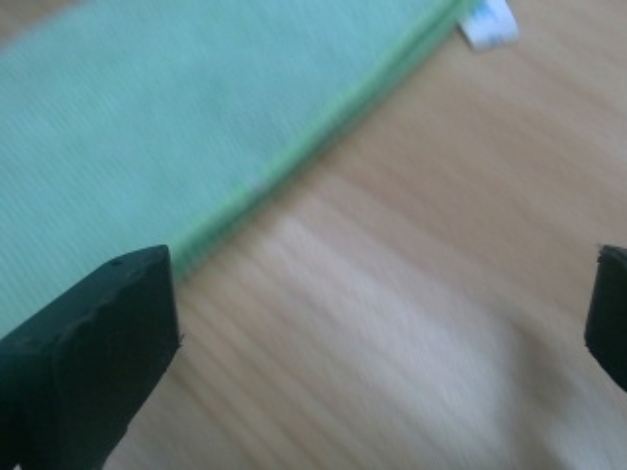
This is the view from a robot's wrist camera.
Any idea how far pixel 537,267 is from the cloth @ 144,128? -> 13.7 cm
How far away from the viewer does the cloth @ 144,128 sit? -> 15.4 cm
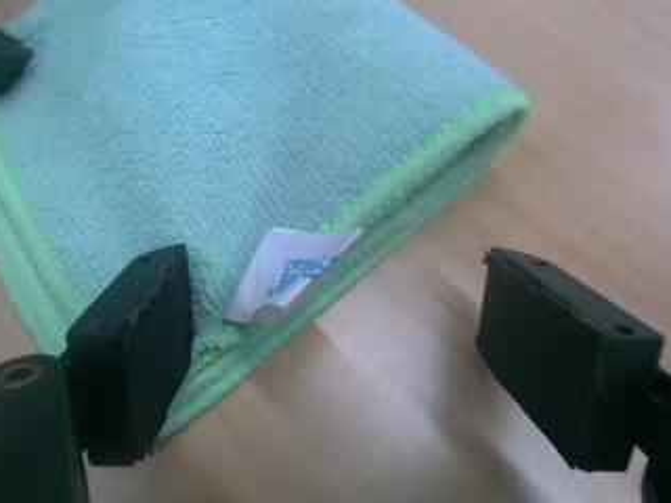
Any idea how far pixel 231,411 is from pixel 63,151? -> 8.8 cm
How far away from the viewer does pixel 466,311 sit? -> 13.2 cm
